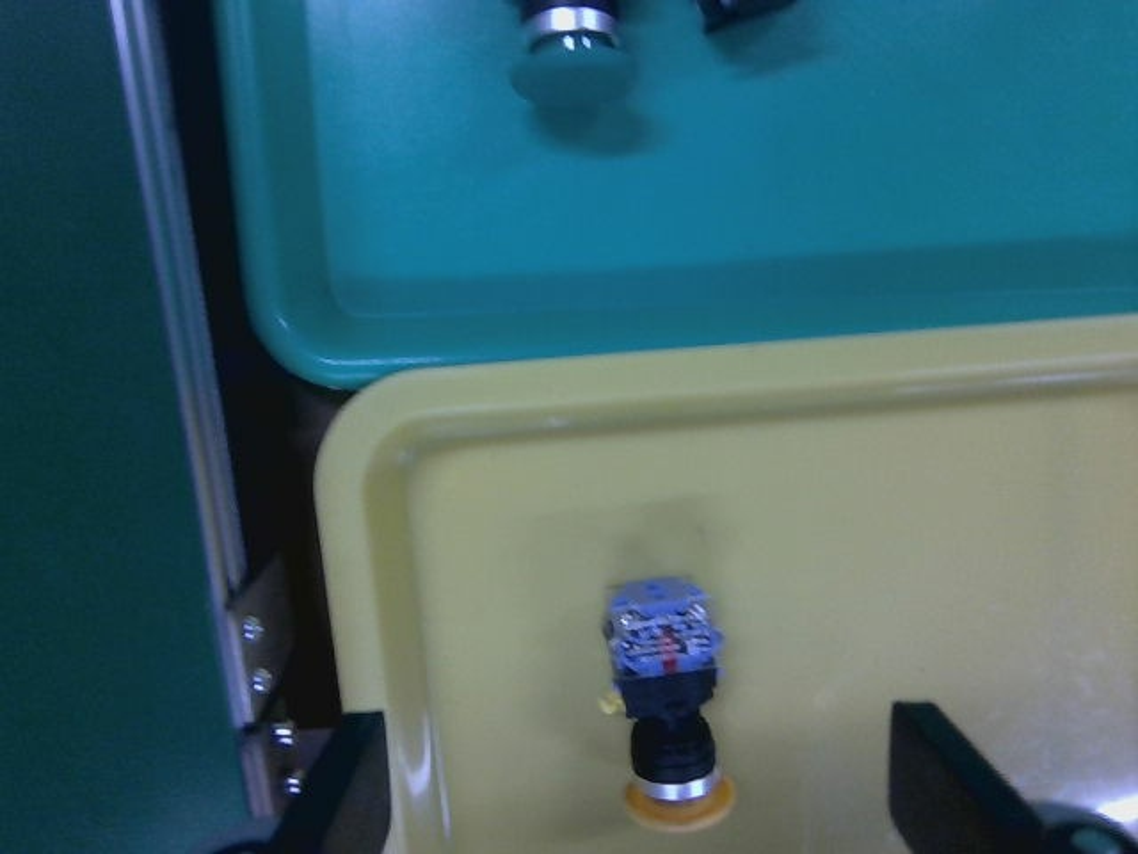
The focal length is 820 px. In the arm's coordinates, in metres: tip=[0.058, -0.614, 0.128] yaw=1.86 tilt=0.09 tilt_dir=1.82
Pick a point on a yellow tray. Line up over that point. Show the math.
Yellow tray: pixel (898, 511)
Spot straight below the gripper: (575, 559)
Gap right in the image ≈ 0.117 m
Gap up in the image ≈ 0.013 m
Image right, in the arm's axes = (cos(yaw), sin(yaw)) = (cos(1.86), sin(1.86)) = (-0.285, 0.958)
Image up, in the arm's axes = (-sin(yaw), cos(yaw)) = (-0.958, -0.285)
Move = gap right × image right + gap up × image up = 0.117 × (-0.285, 0.958) + 0.013 × (-0.958, -0.285) = (-0.046, 0.108) m
Goal = tip + move = (0.058, -0.614) + (-0.046, 0.108) = (0.012, -0.506) m
Length of the move = √((-0.046)² + 0.108²) = 0.117 m
Lined up to begin with (within 0.02 m)? 0.117 ≥ 0.02, so no
